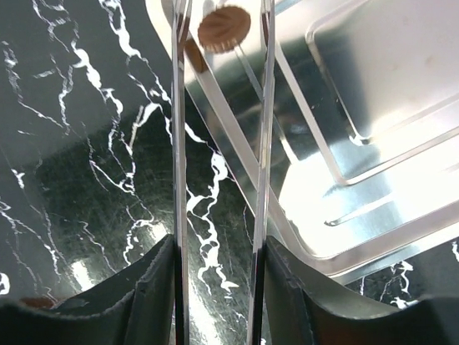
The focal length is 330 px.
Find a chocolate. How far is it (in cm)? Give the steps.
Pixel: (224, 27)
Opposite edges: (209, 14), (238, 44)
Apparent size = √((238 - 209)² + (44 - 14)²) = 42 px
Actual size ≈ 2.7 cm
Depth = focal length · actual size / apparent size = 330 · 2.7 / 42 = 21.2 cm
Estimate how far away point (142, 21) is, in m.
0.223
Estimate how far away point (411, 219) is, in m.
0.234
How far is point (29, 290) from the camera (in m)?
0.278
